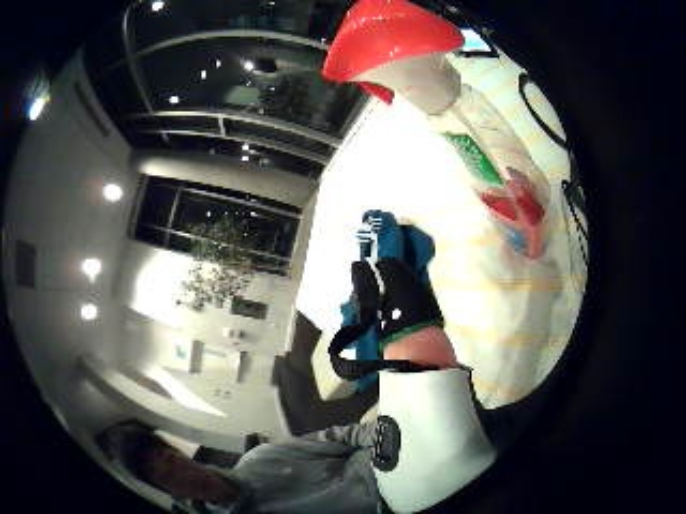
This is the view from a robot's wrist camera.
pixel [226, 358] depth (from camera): 2738 mm.
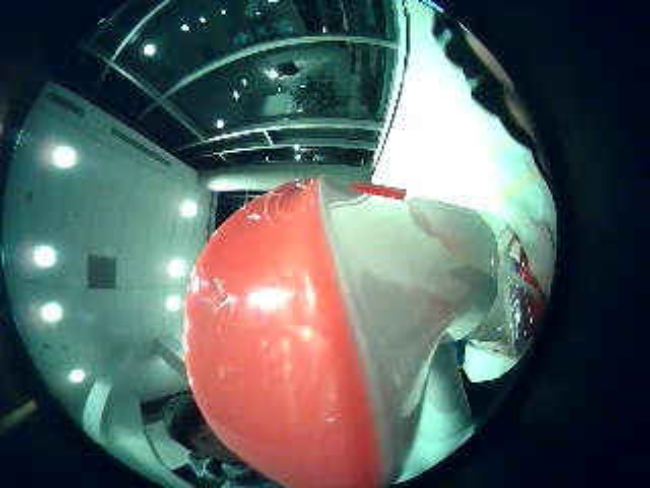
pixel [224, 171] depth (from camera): 2912 mm.
